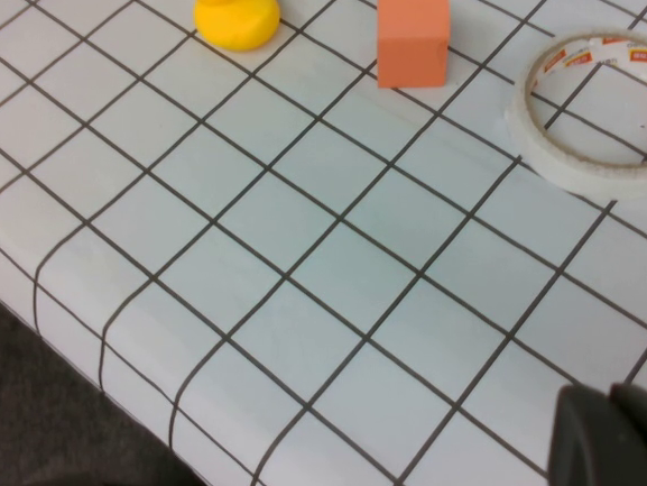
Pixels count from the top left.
Q: Can you tell me which is farther away, the surface at column 504, row 109 or the surface at column 488, row 375?
A: the surface at column 504, row 109
Q: Give me the depth of the surface at column 438, row 235. Roughly is fine.
A: 32 centimetres
Q: depth from camera for the surface at column 627, row 238
Roughly is fine.
A: 31 centimetres
Q: how far is the surface at column 627, row 238 from the surface at column 47, row 329 in real life
Roughly is fine.
A: 28 centimetres
Q: What depth would a depth sensor at the camera report for the surface at column 313, row 14? Roughly is fine.
A: 39 centimetres
